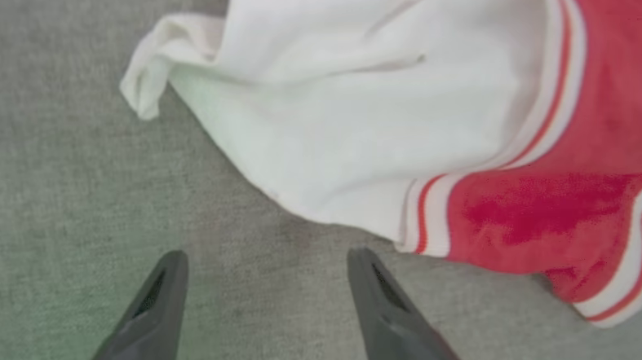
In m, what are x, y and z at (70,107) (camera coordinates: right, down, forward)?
(-0.073, -0.022, 0.111)

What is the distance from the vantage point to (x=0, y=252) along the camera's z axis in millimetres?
99

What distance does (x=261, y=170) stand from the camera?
0.116 m

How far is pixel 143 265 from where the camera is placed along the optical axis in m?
0.110

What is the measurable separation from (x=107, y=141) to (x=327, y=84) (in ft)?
0.216

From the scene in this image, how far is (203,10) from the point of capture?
0.412 feet

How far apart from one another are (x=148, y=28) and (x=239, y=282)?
84 mm

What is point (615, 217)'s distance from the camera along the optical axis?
0.505 ft

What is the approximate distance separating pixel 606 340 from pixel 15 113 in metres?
0.223

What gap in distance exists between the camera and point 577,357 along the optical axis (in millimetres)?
161

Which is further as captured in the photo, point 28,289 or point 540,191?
point 540,191

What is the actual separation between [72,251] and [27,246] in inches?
0.47

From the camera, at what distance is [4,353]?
96 millimetres

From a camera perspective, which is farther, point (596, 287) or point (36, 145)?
point (596, 287)

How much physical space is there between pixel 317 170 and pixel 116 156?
59 millimetres

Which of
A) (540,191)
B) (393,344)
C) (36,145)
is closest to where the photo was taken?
(393,344)

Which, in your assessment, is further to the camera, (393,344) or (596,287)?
(596,287)

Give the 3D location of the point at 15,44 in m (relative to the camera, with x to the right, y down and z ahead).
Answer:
(-0.089, -0.040, 0.109)

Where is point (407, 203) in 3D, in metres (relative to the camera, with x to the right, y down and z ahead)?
(0.027, 0.008, 0.131)

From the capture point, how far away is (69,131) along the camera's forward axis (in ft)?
0.359

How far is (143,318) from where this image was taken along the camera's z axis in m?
0.075

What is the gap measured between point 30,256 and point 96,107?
46 millimetres

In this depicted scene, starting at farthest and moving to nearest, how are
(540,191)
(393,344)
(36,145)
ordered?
1. (540,191)
2. (36,145)
3. (393,344)
